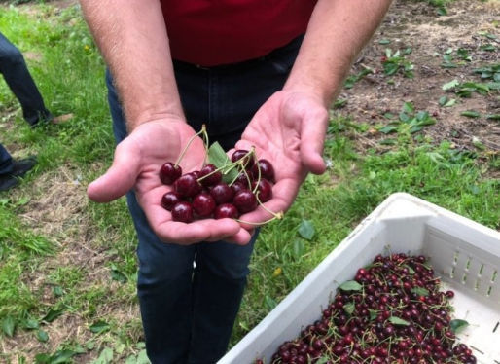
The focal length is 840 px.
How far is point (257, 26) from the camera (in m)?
0.946
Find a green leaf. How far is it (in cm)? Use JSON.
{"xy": [222, 162], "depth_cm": 93.7}
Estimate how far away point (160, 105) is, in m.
0.908
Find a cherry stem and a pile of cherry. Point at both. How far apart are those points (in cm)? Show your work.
Cherry stem: at (191, 141), depth ≈ 92.0 cm
Pile of cherry: at (218, 190), depth ≈ 90.5 cm
Offset in the image plane ≈ 6.2 cm
Depth offset = 92.0 - 90.5 = 1.5 cm
Distance = √(offset in the image plane² + depth offset²) = √(6.2² + 1.5²) = 6.4 cm
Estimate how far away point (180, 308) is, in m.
1.063
